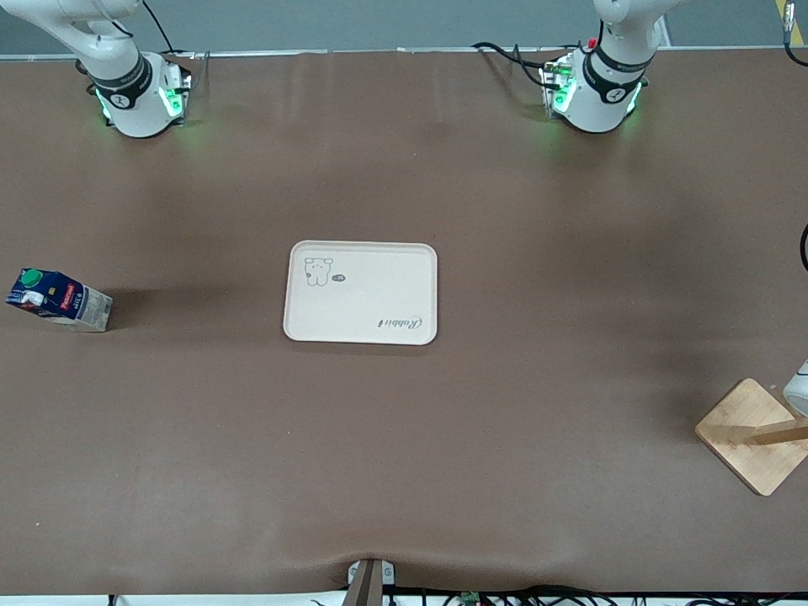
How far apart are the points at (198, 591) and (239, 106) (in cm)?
101.6
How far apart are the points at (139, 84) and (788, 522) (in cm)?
149.0
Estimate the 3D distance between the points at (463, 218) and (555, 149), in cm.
28.3
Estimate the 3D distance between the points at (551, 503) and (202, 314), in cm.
75.9
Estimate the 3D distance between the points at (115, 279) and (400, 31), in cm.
181.8
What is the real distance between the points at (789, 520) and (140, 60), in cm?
151.1
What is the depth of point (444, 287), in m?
1.139
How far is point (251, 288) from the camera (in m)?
1.147
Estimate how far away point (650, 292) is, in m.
1.132
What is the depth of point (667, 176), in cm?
122.5
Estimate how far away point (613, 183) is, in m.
1.215
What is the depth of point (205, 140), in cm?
128.2
